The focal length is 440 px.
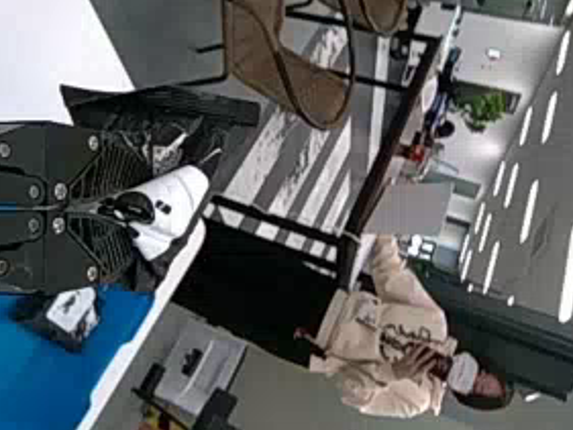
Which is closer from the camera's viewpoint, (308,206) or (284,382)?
(284,382)

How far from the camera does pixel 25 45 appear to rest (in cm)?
41.3

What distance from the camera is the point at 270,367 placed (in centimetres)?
254.9

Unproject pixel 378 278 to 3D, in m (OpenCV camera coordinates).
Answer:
(0.362, 0.249, 1.749)

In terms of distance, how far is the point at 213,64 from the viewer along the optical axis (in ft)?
6.932

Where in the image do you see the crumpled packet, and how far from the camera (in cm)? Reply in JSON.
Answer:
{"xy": [70, 316], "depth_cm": 53.3}

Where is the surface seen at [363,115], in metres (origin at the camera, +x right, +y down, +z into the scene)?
(0.966, -1.254, 5.504)

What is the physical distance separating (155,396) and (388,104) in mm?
5472

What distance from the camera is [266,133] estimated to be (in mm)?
2934

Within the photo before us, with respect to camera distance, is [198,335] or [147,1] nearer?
[147,1]

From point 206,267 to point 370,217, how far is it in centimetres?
78.1

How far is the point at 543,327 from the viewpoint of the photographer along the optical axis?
5.934 ft

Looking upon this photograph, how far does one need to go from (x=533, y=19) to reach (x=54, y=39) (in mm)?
10704

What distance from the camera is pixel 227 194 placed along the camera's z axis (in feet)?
8.742

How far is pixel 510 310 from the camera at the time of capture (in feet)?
6.166

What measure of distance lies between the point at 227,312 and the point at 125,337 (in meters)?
1.242

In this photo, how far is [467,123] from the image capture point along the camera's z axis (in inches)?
374.07

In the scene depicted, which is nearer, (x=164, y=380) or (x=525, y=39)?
(x=164, y=380)
